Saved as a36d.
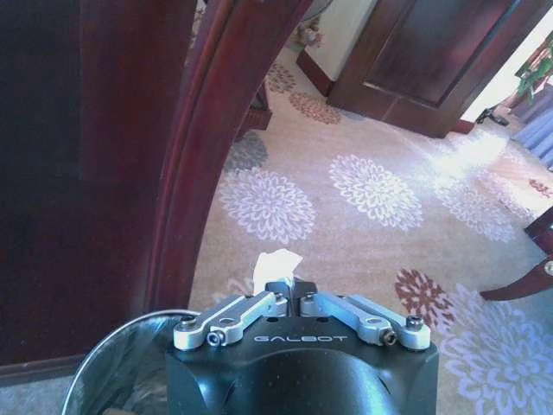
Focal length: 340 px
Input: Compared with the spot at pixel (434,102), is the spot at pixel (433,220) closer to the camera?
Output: Yep.
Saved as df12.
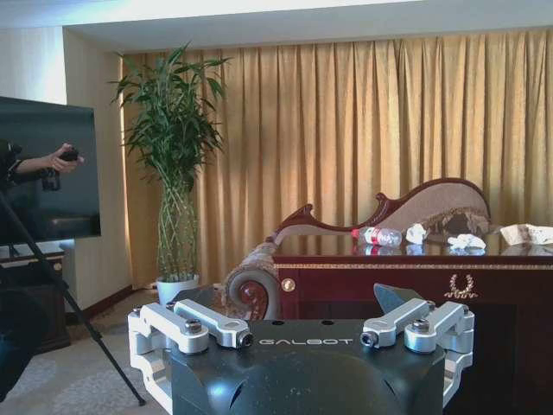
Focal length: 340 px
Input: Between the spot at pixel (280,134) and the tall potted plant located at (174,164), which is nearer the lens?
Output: tall potted plant located at (174,164)
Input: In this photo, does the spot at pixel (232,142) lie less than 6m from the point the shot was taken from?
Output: Yep.
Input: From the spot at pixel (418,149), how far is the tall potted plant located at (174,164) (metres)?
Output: 2.17
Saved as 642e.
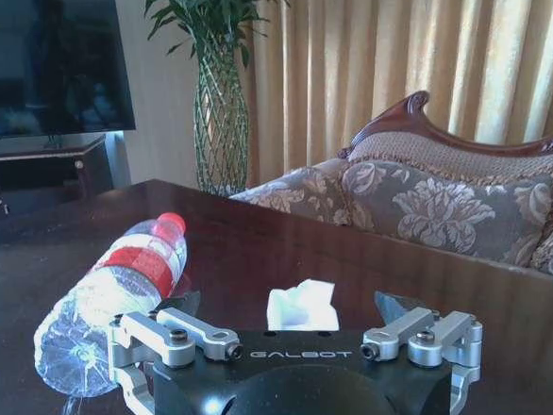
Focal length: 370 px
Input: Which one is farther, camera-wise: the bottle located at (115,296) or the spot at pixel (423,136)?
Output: spot at pixel (423,136)
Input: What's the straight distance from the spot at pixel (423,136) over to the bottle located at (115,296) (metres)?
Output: 1.47
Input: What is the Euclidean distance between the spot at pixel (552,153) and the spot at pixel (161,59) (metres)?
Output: 2.32
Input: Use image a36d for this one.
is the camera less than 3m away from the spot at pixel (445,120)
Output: Yep.
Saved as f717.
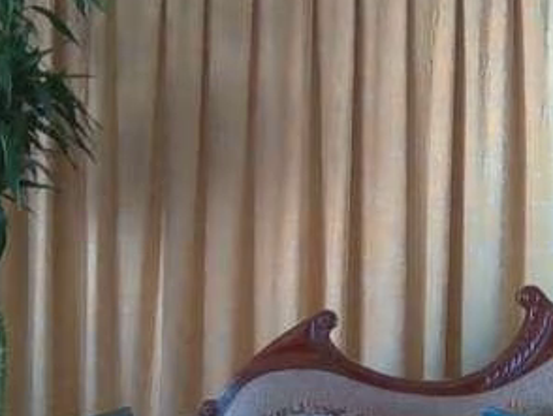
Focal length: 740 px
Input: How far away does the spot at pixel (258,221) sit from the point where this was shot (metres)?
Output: 2.63
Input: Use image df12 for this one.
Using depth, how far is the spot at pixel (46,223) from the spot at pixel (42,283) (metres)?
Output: 0.40
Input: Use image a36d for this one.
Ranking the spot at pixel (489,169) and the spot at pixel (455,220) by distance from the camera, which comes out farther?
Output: spot at pixel (489,169)
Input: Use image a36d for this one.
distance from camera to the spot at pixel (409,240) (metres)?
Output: 1.24
